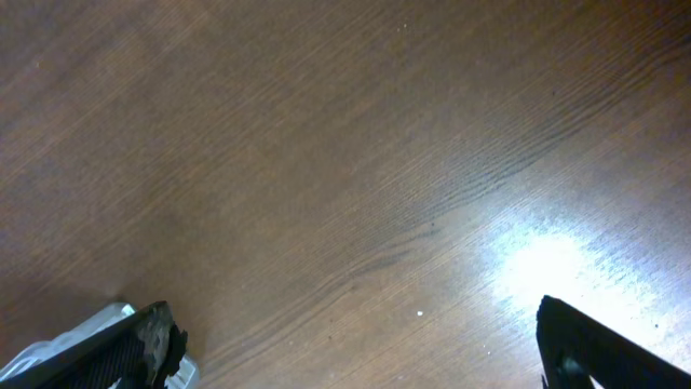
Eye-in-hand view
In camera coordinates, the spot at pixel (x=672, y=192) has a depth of 0.336 m.
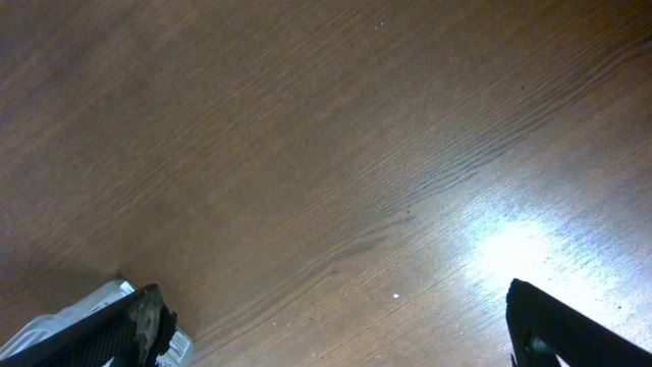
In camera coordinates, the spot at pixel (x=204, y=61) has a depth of 0.307 m.
